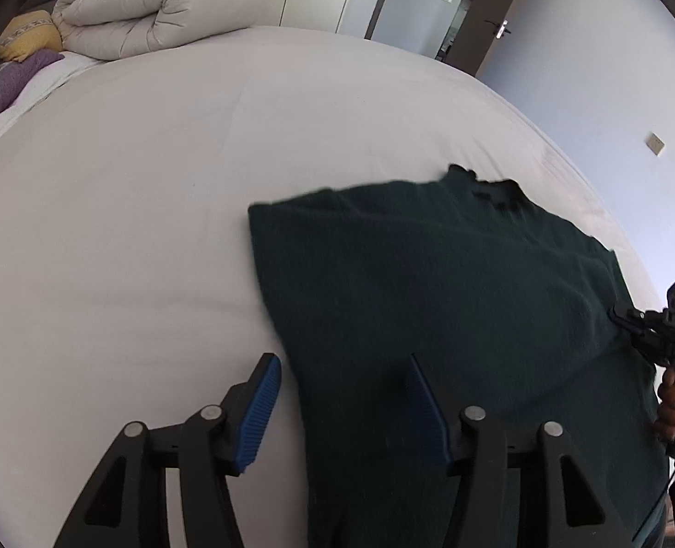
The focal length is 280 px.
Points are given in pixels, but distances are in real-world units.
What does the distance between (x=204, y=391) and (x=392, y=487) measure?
0.080m

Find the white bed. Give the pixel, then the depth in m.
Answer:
(135,196), 0.143 m

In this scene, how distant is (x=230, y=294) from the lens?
0.123 m

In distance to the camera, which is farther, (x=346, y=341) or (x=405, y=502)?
(x=346, y=341)

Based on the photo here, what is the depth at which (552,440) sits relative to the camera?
0.050m

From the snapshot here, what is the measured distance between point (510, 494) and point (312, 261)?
14.7cm

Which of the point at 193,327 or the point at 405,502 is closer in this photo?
the point at 405,502

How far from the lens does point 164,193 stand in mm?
148

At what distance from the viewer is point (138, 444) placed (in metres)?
0.051

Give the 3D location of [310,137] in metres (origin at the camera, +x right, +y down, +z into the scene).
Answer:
(-0.023, -0.113, 0.214)

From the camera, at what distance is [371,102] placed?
0.969 ft

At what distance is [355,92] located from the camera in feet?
1.016

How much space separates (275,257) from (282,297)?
0.022m

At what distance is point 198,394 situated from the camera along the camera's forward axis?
0.310ft

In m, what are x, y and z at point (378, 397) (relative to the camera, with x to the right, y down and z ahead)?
(0.016, 0.047, 0.100)

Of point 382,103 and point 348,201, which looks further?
point 382,103

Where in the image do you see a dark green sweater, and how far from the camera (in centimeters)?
[458,297], 13.3 centimeters

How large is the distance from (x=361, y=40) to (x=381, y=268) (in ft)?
3.308

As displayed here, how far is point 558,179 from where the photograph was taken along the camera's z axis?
0.354 meters
